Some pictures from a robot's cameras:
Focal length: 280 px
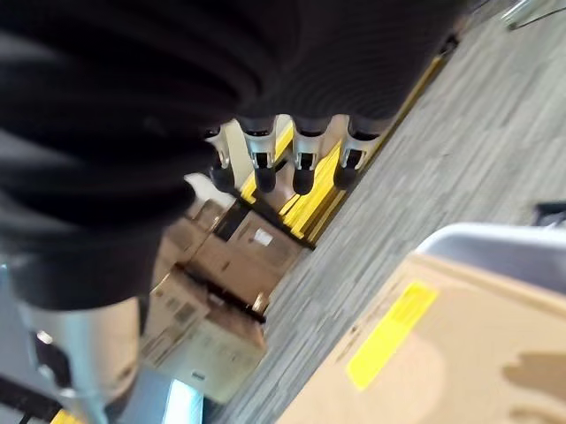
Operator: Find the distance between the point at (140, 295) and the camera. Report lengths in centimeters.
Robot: 8.9 centimetres
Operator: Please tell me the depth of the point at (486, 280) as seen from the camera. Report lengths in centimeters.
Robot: 25.0 centimetres
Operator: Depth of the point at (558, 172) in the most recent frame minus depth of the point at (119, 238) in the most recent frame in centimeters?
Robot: 71.6 centimetres
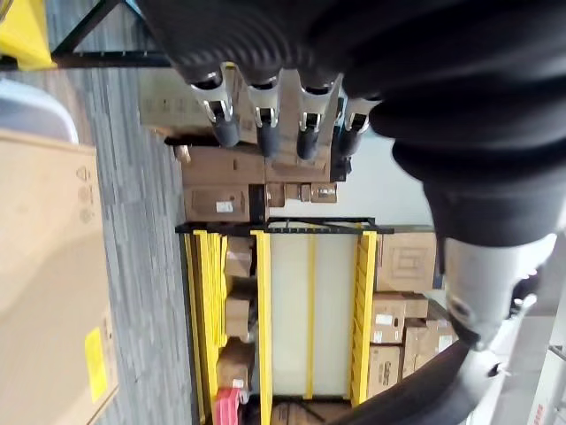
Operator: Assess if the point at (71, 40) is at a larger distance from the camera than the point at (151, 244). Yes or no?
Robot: no
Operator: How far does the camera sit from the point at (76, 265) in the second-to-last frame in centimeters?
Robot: 6.4 centimetres
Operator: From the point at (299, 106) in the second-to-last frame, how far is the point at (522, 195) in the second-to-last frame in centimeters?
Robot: 104.7 centimetres
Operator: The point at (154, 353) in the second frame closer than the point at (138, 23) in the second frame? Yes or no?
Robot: no
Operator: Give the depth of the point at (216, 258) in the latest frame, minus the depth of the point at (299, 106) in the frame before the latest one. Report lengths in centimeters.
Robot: 159.7 centimetres
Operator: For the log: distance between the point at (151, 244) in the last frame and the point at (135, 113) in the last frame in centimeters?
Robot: 61.5 centimetres
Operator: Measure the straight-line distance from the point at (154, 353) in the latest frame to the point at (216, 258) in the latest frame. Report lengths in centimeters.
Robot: 60.6 centimetres
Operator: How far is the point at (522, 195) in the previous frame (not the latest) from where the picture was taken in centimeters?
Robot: 82.6 centimetres
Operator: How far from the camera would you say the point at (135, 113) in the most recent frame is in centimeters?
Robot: 115.7 centimetres
